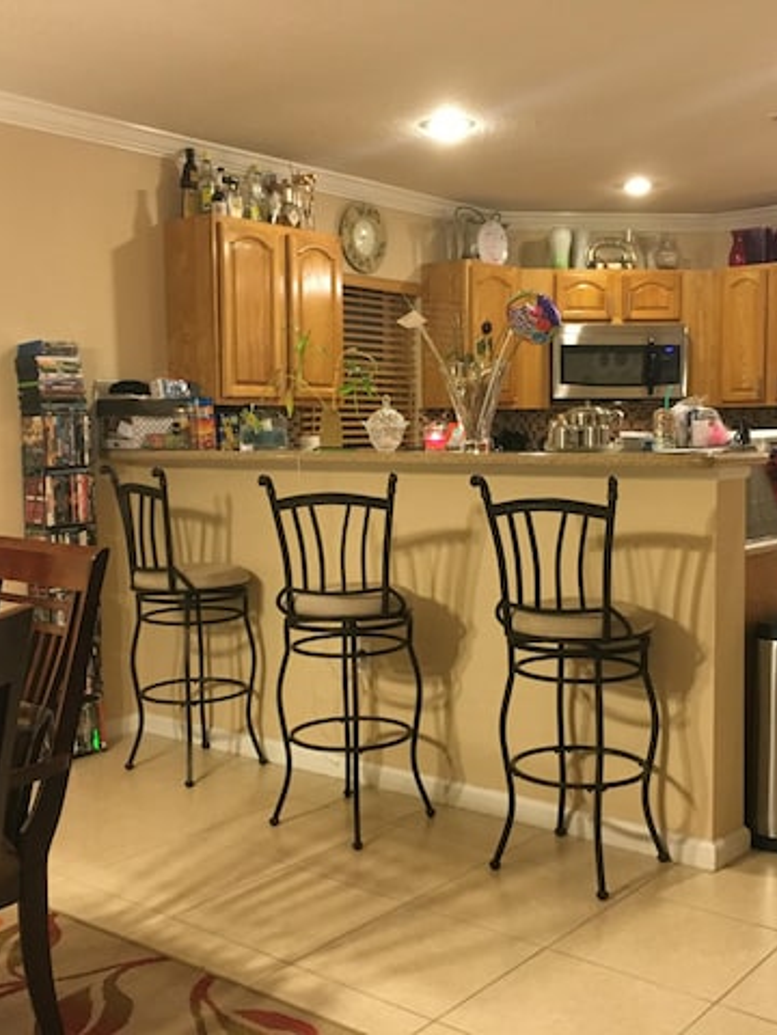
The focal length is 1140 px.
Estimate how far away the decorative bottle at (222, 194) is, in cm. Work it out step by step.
Endpoints: (217, 166), (222, 215)
Physical size ≈ 20.8 cm
Apparent size = sqrt((222 - 217)^2 + (215 - 166)^2) = 49 px
Depth = focal length * physical size / apparent size = 1140 * 20.8 / 49 = 483.9 cm
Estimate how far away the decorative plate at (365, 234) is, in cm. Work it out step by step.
Endpoints: (362, 202), (362, 274)
Physical size ≈ 37.4 cm
Apparent size = 274 - 202 = 72 px
Depth = focal length * physical size / apparent size = 1140 * 37.4 / 72 = 592.2 cm
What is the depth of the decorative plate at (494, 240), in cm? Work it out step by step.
Endpoints: (493, 216), (493, 265)
Physical size ≈ 27.8 cm
Apparent size = 265 - 216 = 49 px
Depth = focal length * physical size / apparent size = 1140 * 27.8 / 49 = 646.8 cm
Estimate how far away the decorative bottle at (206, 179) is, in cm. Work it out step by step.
Endpoints: (203, 154), (203, 212)
Physical size ≈ 24.4 cm
Apparent size = 212 - 154 = 58 px
Depth = focal length * physical size / apparent size = 1140 * 24.4 / 58 = 479.6 cm
